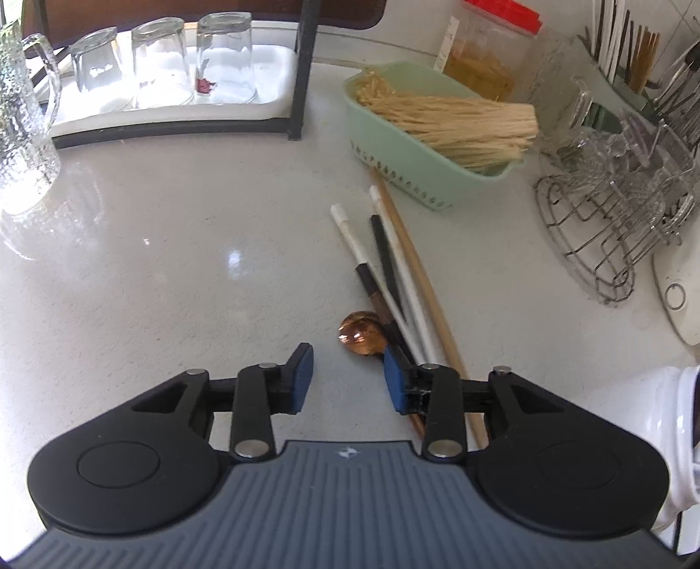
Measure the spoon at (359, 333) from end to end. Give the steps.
True span ≈ 2.5 cm
Opposite edges: (338, 333), (383, 333)
Span in the image = 383 - 338 = 45 px
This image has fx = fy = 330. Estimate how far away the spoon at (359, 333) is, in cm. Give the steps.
Distance = focal length × true span / span in the image = 330 × 2.5 / 45 = 18.3 cm
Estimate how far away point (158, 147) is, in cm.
23.0
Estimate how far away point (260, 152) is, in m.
0.247
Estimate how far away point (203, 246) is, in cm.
19.6
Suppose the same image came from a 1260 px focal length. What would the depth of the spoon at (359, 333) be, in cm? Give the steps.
Distance = focal length × true span / span in the image = 1260 × 2.5 / 45 = 70.0 cm
